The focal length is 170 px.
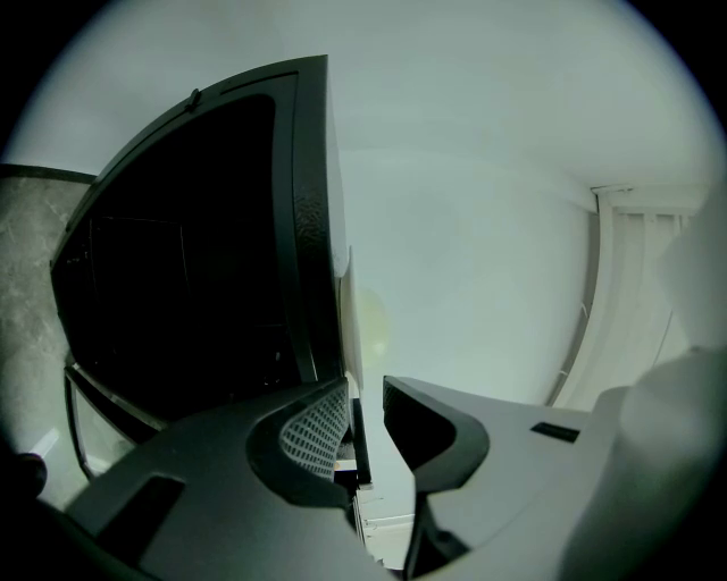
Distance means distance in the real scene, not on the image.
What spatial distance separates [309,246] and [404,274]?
0.568 meters

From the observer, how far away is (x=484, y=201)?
1.934 feet

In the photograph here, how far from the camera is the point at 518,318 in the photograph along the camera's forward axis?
0.746 meters

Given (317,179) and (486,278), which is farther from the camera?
(486,278)

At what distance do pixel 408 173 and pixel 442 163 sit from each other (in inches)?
6.02

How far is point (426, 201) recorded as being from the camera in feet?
1.884

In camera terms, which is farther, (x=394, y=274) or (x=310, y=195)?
(x=394, y=274)

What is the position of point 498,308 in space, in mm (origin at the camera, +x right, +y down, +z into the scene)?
(645, 77, 712)

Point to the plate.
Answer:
(348,329)

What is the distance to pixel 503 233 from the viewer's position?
633 mm

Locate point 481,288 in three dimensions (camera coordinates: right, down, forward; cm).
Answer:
(51.3, -1.6, 67.7)

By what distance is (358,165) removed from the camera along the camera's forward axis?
0.509m

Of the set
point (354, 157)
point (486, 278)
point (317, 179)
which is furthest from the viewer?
point (486, 278)

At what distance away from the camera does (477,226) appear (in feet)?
2.014

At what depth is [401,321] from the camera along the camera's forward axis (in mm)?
669

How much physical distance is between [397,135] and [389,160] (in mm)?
103

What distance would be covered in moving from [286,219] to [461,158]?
792 mm

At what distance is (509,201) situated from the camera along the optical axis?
1.957 ft
